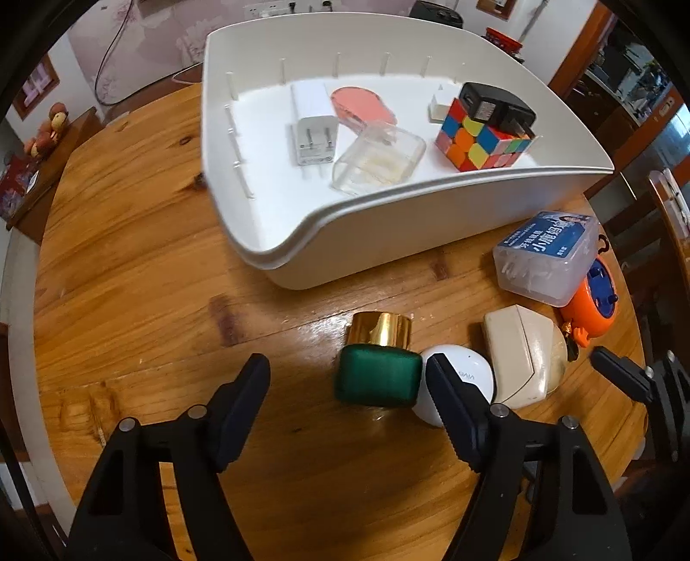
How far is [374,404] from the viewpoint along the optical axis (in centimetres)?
10.4

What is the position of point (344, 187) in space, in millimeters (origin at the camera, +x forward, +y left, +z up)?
(174, 1, 69)

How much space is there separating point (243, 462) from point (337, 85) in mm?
331

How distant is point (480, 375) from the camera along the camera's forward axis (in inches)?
4.89

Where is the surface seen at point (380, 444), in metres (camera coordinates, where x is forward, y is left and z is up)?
(0.129, -0.019, -0.087)

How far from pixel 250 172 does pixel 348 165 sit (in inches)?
2.85

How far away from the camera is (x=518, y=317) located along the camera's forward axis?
0.126 m

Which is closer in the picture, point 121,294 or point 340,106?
point 121,294

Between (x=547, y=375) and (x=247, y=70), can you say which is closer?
(x=547, y=375)

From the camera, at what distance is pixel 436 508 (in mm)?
117

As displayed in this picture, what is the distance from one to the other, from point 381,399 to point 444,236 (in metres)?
0.095

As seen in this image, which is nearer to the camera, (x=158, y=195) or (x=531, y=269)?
(x=531, y=269)

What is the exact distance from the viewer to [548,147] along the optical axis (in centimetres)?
19.0

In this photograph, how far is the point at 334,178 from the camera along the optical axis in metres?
0.176

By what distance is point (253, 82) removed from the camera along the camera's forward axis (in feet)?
0.638

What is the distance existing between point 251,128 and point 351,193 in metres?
0.111

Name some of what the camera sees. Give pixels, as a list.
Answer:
- blue-labelled clear box [548, 255]

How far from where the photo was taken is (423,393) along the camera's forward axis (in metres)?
0.118
